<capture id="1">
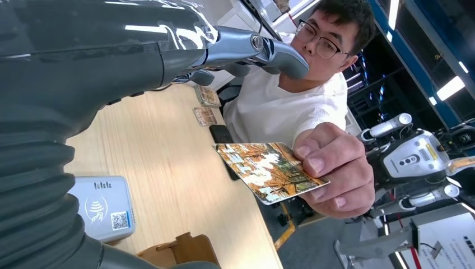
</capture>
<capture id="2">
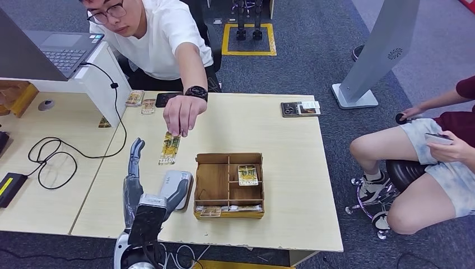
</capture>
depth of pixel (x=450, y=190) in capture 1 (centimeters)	164
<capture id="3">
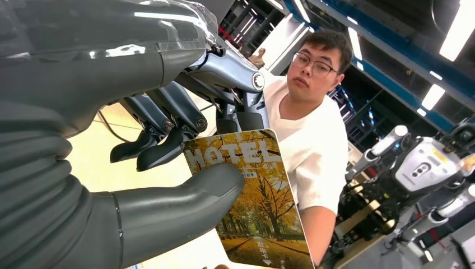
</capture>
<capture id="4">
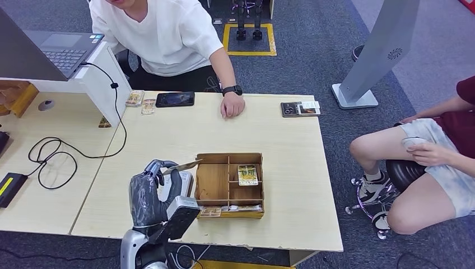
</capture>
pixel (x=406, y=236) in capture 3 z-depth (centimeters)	173
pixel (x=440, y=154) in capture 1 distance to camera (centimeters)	164
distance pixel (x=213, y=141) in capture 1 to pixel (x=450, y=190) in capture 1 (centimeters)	185
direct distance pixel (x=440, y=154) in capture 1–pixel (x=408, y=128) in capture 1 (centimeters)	27
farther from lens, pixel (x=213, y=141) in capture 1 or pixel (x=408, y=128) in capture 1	pixel (x=408, y=128) in capture 1
